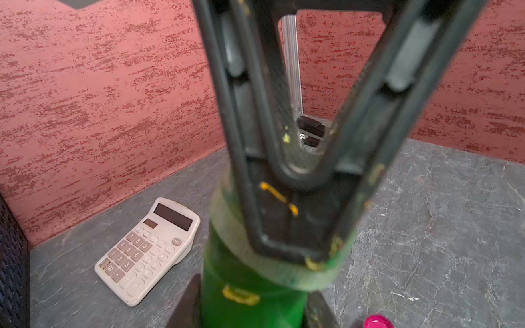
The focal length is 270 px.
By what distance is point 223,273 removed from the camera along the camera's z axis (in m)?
0.070

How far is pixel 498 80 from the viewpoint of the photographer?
549 millimetres

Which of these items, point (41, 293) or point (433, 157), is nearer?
point (41, 293)

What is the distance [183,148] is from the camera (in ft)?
2.281

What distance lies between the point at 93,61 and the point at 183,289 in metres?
0.432

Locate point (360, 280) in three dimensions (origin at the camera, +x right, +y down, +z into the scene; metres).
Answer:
(0.126, 0.139, 0.374)

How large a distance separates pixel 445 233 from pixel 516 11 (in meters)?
0.409

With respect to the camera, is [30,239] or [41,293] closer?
[41,293]

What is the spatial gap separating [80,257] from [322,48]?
0.756 meters

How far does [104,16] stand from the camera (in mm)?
491

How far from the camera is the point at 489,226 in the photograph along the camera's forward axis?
42.0 centimetres

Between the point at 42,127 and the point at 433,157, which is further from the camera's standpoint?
the point at 433,157

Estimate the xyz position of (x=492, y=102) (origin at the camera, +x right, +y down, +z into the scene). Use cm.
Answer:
(47.9, -12.4, 57.2)

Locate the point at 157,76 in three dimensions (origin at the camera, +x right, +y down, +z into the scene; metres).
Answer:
(-0.244, -0.191, 0.596)

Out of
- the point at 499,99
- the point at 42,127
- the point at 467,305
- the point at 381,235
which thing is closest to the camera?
the point at 467,305

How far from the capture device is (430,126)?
2.232 feet

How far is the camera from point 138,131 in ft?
1.987

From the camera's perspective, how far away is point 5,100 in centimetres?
43.6

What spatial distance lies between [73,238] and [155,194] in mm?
164

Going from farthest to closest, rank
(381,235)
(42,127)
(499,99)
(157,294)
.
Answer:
(499,99) > (42,127) > (381,235) > (157,294)

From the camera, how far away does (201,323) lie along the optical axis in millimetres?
87

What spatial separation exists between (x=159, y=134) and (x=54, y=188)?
230 mm

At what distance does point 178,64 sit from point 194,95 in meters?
0.086
